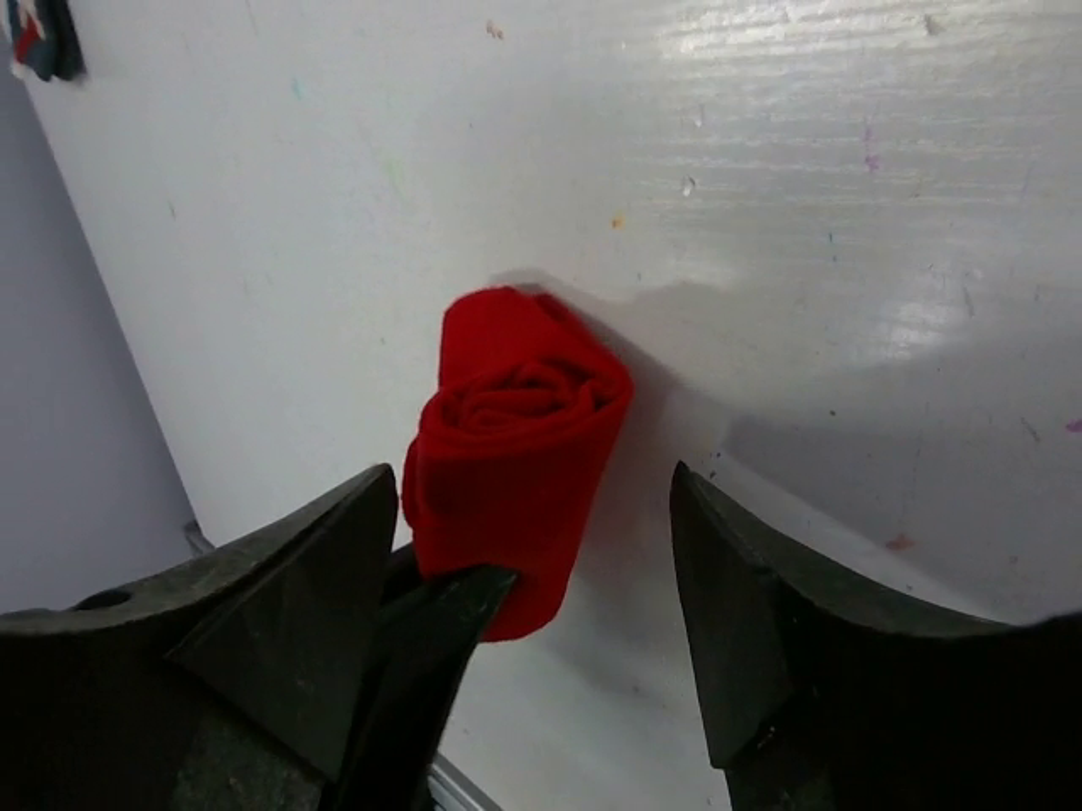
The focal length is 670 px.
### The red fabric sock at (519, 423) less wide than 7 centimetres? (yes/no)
yes

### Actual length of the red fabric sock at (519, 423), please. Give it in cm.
7.4 centimetres

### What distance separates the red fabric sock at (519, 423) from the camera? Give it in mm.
150 millimetres

